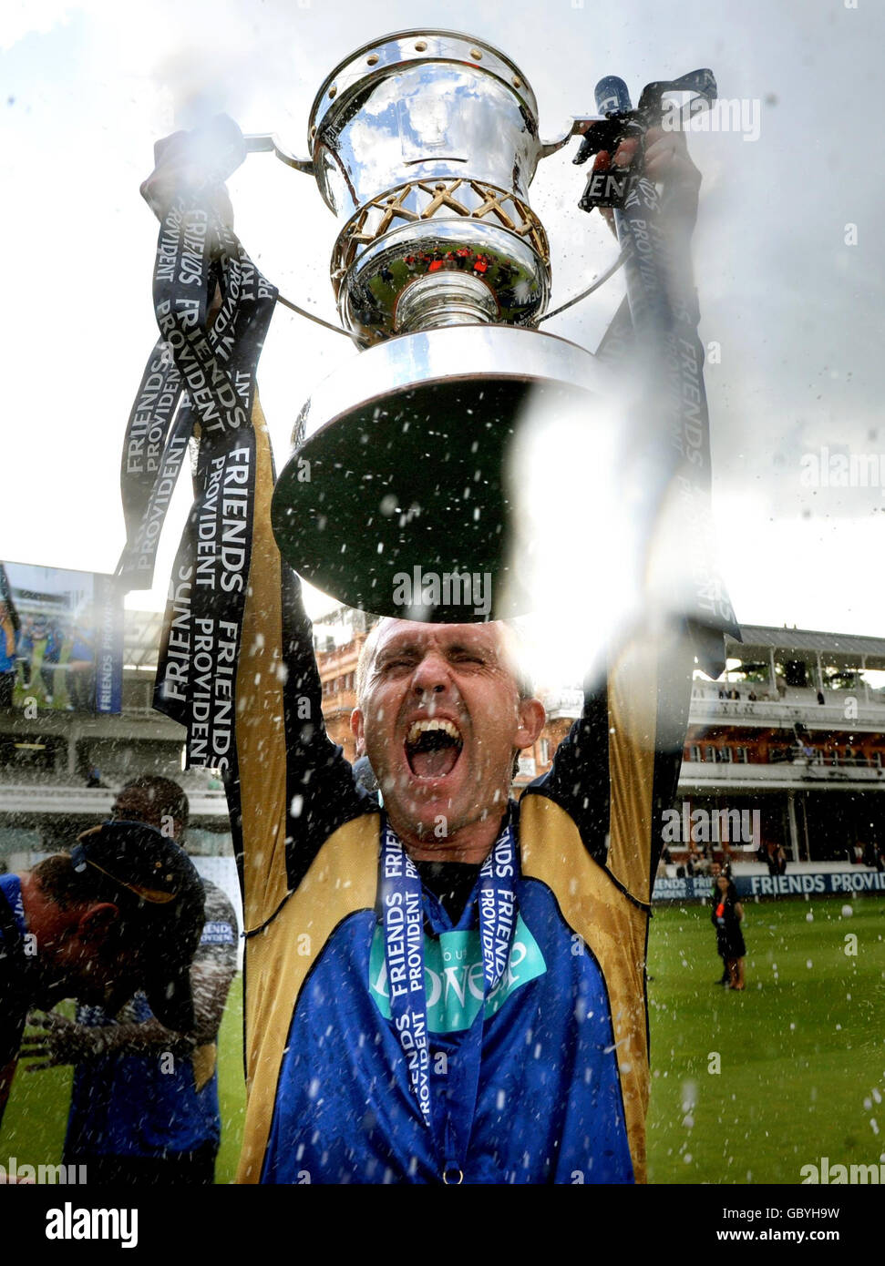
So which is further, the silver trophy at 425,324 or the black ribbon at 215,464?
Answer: The black ribbon.
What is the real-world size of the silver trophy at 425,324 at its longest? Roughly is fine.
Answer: 52cm.
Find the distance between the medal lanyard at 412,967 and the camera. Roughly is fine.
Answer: 115cm.
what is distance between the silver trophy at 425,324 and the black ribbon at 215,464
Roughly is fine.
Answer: 30cm.
